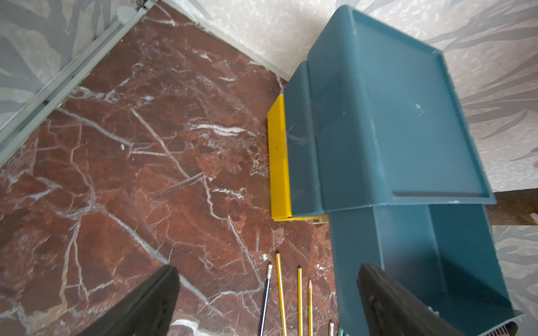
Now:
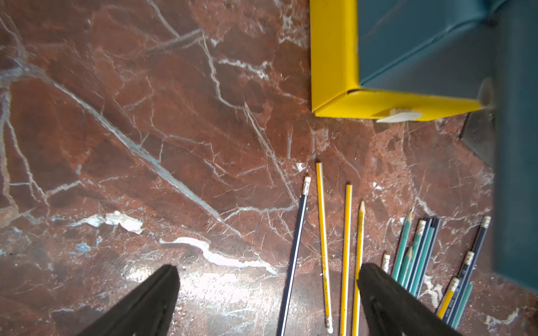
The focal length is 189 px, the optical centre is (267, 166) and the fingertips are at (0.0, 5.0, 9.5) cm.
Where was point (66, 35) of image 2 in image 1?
[121, 184]
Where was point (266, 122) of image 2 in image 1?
[241, 227]
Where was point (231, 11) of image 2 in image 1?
[222, 160]
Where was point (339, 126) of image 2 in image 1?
[291, 225]
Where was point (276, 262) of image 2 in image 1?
[248, 335]
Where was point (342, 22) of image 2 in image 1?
[283, 178]
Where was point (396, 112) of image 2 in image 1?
[321, 220]
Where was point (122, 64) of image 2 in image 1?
[152, 198]
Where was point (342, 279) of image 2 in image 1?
out of view
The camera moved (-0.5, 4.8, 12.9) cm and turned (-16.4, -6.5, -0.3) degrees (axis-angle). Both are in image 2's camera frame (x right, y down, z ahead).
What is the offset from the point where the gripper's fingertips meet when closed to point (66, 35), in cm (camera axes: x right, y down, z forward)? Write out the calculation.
Match in image 1: (121, 184)
Lens distortion: small, but non-square pixels can throw off triangulation
Depth ~ 16.6 cm
Right of the camera ~ -17.7 cm
Down from the camera ~ -10.8 cm
From the fingertips = (right, down, depth) - fingertips = (-17.7, -10.8, 16.6) - (0.0, 5.0, 9.5) = (-17.7, -15.8, 7.1) cm
Between the fingers? no
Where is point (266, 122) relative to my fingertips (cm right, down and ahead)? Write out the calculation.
Match in image 1: (241, 227)
Lens distortion: small, but non-square pixels can throw off triangulation
Depth ~ 21.2 cm
Right of the camera ~ -0.2 cm
Down from the camera ~ -4.7 cm
From the fingertips = (right, down, depth) - fingertips = (-0.2, -4.7, 21.2) - (0.0, 5.0, 9.5) = (-0.2, -9.7, 11.7) cm
Between the fingers? no
